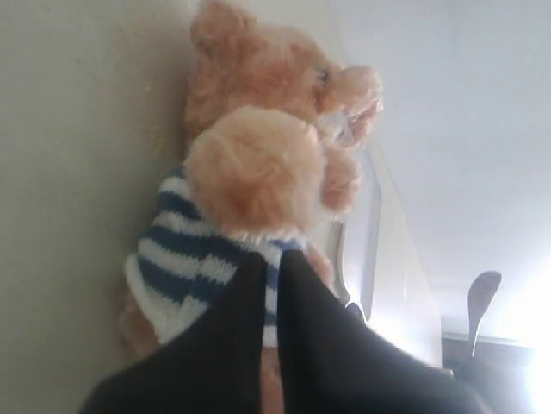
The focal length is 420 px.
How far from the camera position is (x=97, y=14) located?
0.227 metres

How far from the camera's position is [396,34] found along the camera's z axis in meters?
0.673

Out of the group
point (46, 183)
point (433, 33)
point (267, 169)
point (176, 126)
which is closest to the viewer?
point (267, 169)

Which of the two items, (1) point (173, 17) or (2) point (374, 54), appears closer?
(1) point (173, 17)

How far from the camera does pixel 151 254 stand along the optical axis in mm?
191

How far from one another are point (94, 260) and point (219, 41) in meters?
0.136

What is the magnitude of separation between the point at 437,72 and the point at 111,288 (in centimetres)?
66.1

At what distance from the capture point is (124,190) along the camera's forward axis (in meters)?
0.232

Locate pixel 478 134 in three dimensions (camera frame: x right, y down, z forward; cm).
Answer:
(38.0, -10.0, 79.6)

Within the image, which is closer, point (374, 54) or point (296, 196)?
point (296, 196)

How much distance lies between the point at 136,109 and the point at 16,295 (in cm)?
11.6

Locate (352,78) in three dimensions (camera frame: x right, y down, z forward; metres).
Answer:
(0.045, -0.063, 0.245)

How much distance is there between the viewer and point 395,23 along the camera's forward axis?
655 mm

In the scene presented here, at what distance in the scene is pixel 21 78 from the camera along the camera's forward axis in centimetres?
18.8

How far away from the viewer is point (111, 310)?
0.721 feet

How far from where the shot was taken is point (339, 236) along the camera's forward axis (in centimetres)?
60.8

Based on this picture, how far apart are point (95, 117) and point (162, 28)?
0.084 metres

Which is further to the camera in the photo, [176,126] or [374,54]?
[374,54]

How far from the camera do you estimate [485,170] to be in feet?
2.862

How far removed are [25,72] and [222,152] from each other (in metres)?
0.110

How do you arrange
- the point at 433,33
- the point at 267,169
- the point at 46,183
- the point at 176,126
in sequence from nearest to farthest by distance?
the point at 267,169, the point at 46,183, the point at 176,126, the point at 433,33

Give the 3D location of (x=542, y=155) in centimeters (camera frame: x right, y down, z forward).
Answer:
(50.2, -6.0, 80.0)

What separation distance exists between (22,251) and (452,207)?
38.45 inches
